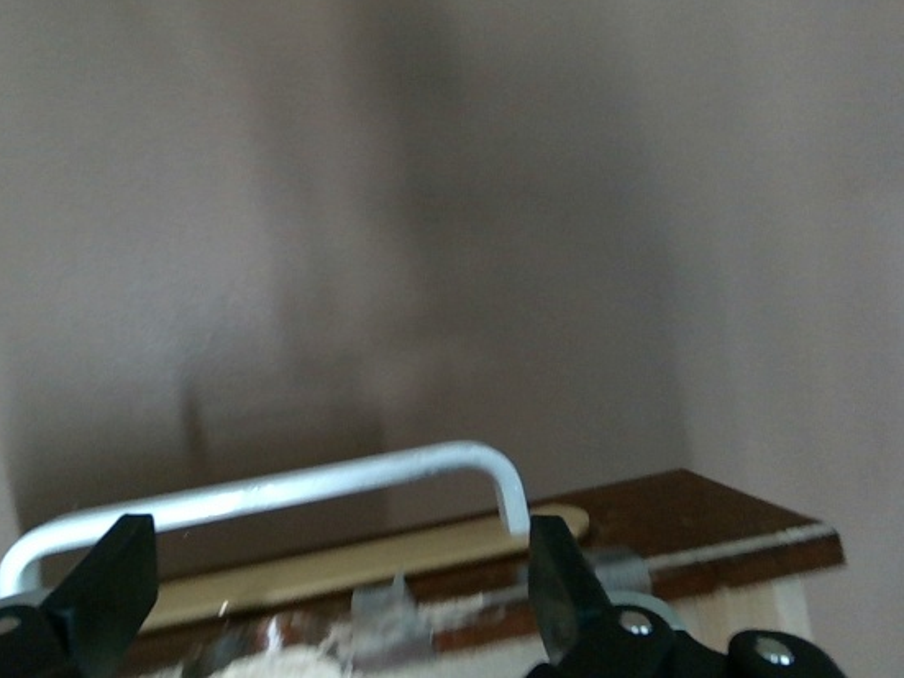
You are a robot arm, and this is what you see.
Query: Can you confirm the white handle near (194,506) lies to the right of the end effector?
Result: No
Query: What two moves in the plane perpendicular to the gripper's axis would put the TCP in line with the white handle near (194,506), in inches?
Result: 2.6 inches left, then 1.2 inches down
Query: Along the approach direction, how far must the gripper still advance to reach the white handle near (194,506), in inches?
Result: 3.4 inches
